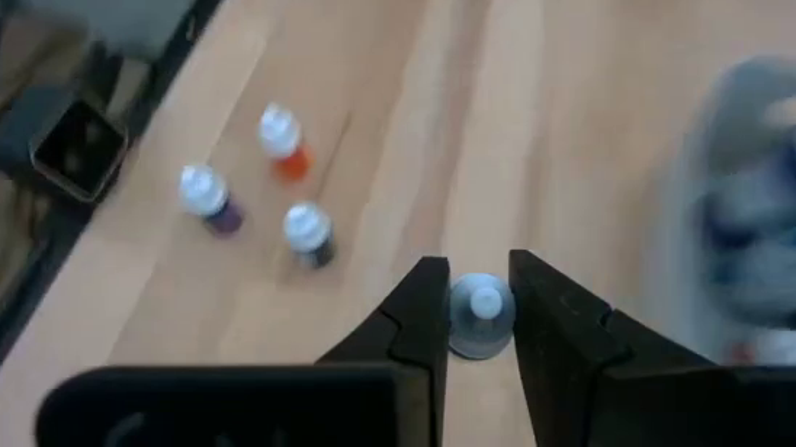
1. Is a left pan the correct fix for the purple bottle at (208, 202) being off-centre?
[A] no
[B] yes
[B] yes
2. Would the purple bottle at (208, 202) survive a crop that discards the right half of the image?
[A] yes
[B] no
[A] yes
